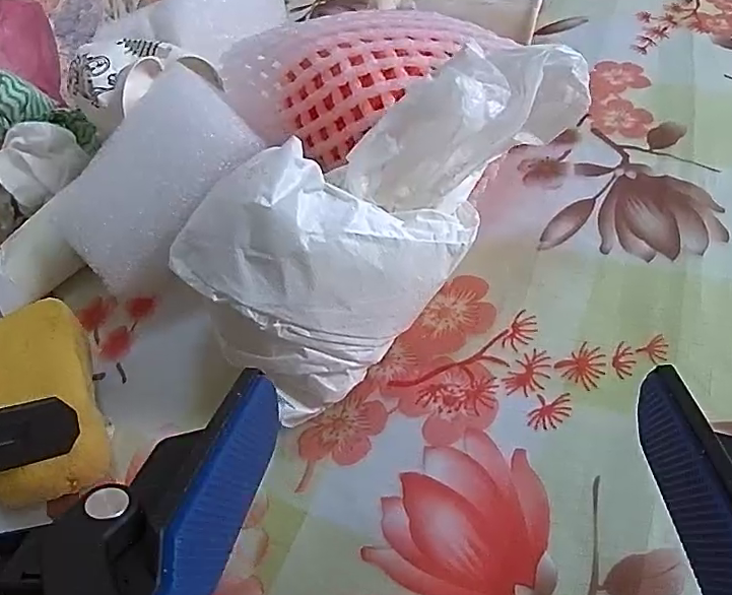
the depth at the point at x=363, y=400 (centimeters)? The depth is 19.6 centimeters.
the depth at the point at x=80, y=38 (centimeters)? The depth is 60.9 centimeters.
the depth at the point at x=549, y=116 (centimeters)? The depth is 18.2 centimeters.
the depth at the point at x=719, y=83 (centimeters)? The depth is 24.5 centimeters.
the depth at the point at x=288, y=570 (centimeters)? The depth is 16.8 centimeters.
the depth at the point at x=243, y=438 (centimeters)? The depth is 10.7 centimeters.
